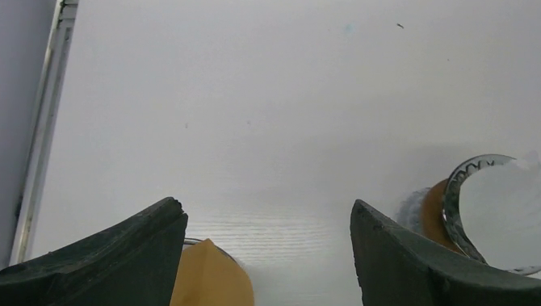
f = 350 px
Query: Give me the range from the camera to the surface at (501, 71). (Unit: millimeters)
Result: Somewhere near 537 mm.
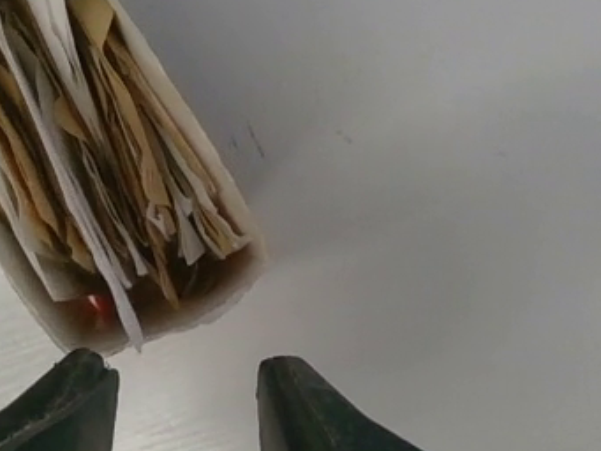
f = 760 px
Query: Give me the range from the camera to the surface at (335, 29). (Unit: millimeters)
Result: Somewhere near 311 mm.
